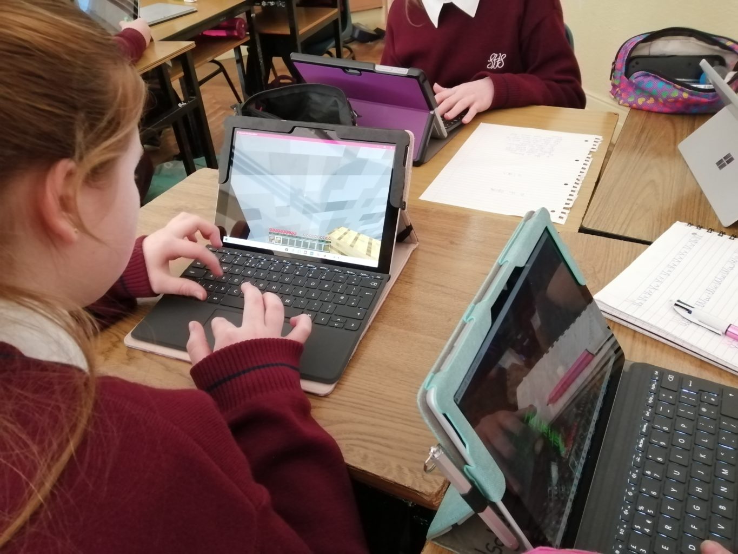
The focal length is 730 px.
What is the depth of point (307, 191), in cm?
89.2
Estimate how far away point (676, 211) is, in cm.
93.9
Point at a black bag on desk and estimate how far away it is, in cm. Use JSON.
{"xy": [301, 104], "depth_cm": 108.7}
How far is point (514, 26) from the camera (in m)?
1.353
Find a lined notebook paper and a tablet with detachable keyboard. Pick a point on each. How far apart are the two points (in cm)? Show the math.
Lined notebook paper: at (516, 171), depth: about 105.5 cm
Tablet with detachable keyboard: at (300, 237), depth: about 87.9 cm
Offset in the image plane: about 31.4 cm
Depth offset = 105.5 - 87.9 = 17.6 cm
Distance = sqrt(offset in the image plane^2 + depth offset^2) = sqrt(31.4^2 + 17.6^2) = 36.0 cm
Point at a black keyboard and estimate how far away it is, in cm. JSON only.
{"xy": [293, 287], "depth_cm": 84.0}
